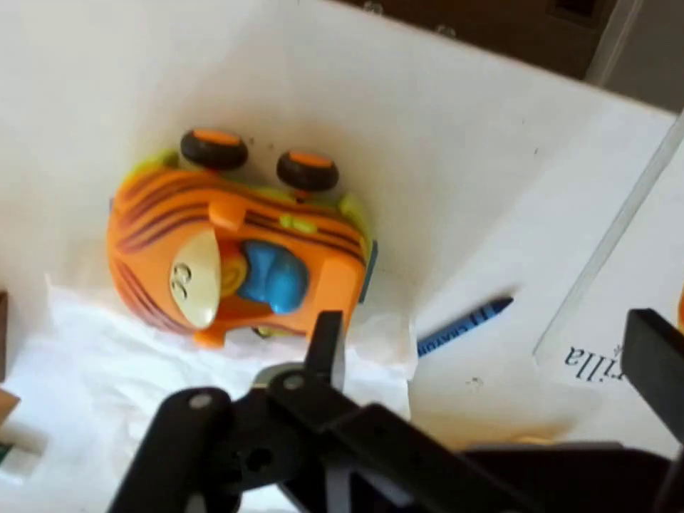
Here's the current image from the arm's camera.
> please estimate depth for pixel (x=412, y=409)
~327 mm.
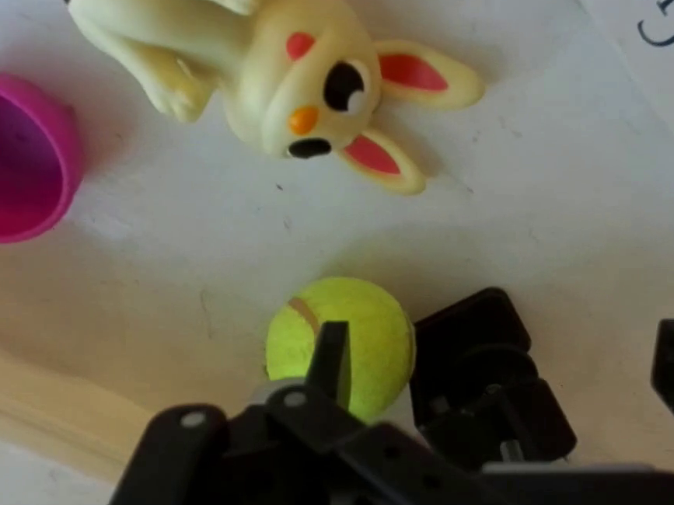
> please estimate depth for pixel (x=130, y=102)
~224 mm.
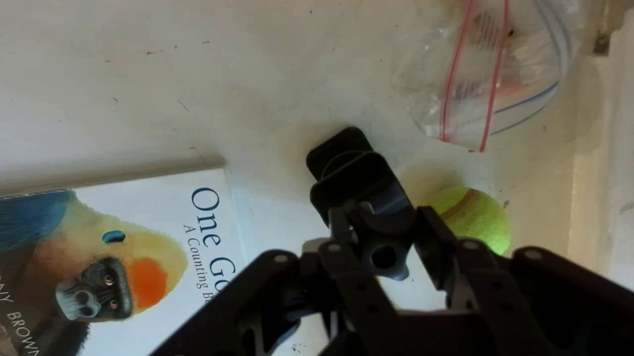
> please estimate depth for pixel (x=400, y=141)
~262 mm.
